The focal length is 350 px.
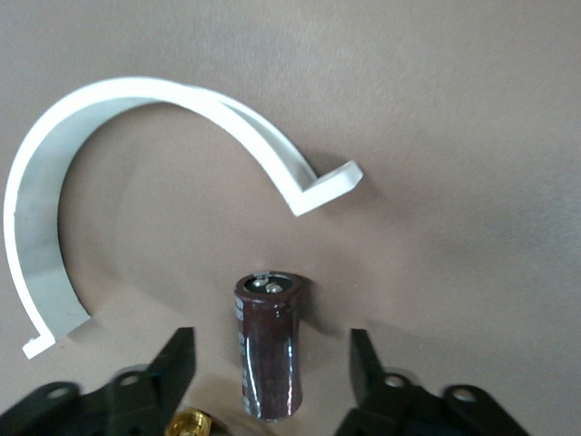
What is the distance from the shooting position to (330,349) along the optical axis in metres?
0.172

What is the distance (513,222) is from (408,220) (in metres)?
0.040

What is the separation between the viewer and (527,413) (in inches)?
6.19

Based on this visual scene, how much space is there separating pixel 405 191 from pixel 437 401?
3.06 inches

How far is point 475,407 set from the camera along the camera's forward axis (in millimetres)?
97

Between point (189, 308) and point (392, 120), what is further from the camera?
point (189, 308)

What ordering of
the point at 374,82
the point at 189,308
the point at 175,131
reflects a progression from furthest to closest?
the point at 189,308
the point at 175,131
the point at 374,82

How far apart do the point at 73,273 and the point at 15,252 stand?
0.033 meters

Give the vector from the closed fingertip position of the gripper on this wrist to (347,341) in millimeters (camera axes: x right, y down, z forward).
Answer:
(36, -5, 5)

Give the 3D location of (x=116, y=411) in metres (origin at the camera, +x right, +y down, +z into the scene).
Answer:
(-0.046, 0.050, 0.091)

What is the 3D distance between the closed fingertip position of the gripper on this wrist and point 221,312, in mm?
36

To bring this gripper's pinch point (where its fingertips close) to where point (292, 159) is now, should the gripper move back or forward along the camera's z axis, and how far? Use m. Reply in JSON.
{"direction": "back", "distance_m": 0.022}

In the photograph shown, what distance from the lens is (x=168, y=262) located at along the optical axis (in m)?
0.182

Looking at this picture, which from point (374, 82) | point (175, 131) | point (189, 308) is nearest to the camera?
point (374, 82)

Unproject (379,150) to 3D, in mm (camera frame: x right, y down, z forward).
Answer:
(35, -29, 144)

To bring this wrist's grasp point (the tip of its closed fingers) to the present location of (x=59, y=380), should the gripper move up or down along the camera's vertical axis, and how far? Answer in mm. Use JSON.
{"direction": "down", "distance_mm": 39}

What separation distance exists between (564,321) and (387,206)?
0.283 feet

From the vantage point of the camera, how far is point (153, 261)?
184 mm

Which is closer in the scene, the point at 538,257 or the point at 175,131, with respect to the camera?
the point at 538,257

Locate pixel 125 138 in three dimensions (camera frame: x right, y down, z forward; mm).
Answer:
(-81, -40, 170)

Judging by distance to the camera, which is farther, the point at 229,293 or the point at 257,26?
the point at 229,293

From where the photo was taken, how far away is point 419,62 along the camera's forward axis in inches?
5.22

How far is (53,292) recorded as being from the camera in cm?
18.8

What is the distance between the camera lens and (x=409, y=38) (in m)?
0.131

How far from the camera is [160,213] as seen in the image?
176 mm

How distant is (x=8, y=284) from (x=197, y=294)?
12.7 cm

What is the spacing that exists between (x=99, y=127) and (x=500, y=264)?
7.62 inches
